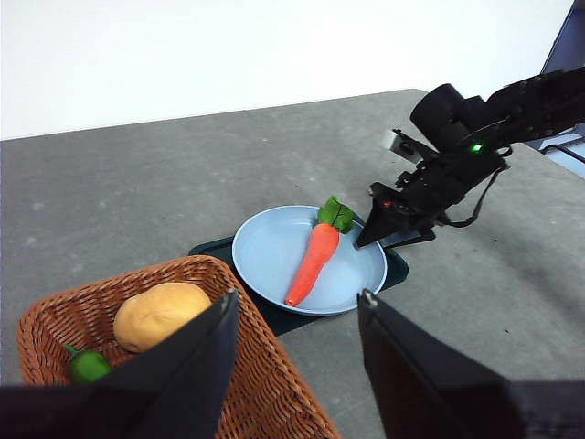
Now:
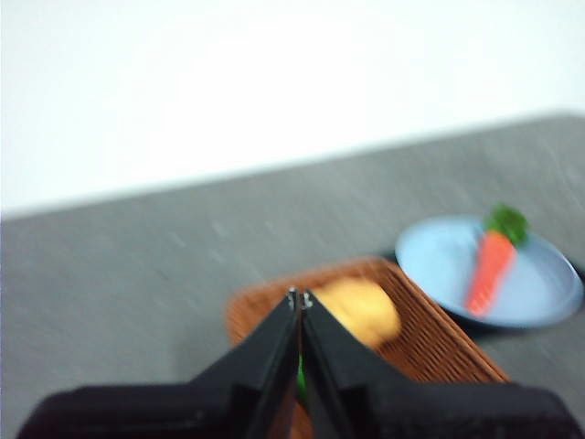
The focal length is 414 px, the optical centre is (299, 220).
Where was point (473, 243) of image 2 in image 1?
[309, 229]
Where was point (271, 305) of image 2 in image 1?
[83, 307]
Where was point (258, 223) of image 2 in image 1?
[88, 199]
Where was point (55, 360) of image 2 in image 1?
out of view
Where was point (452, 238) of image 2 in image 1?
[291, 222]
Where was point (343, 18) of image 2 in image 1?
out of view
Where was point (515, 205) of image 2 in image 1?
[353, 187]
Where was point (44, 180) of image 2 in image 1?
out of view
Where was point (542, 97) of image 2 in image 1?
[398, 73]
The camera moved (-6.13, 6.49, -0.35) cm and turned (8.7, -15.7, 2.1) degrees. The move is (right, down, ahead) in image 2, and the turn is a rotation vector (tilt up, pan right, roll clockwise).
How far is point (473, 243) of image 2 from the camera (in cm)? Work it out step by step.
In image 1: (309, 229)
Lens distortion: small
Corrected for the turn = (309, 229) rotated by (-8.7, 15.7, -2.1) degrees = (429, 292)
Parallax in y = 292 - 243 = 49 px
Pixels from centre = 292 - 220 = 72 px
Depth = (focal length * move down - pixels from centre * move ahead) / parallax = (414 * 6.49 - 72 * (-0.35)) / 49 = (2686.86 - (-25.2)) / 49 = 2712.06 / 49 = 55.3 cm
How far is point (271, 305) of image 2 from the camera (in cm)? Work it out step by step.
In image 1: (83, 307)
Lens distortion: small
Corrected for the turn = (83, 307) rotated by (-8.7, 15.7, -2.1) degrees = (210, 369)
Parallax in y = 369 - 305 = 64 px
Pixels from centre = 369 - 220 = 149 px
Depth = (focal length * move down - pixels from centre * move ahead) / parallax = (414 * 6.49 - 149 * (-0.35)) / 64 = (2686.86 - (-52.15)) / 64 = 2739.01 / 64 = 42.8 cm
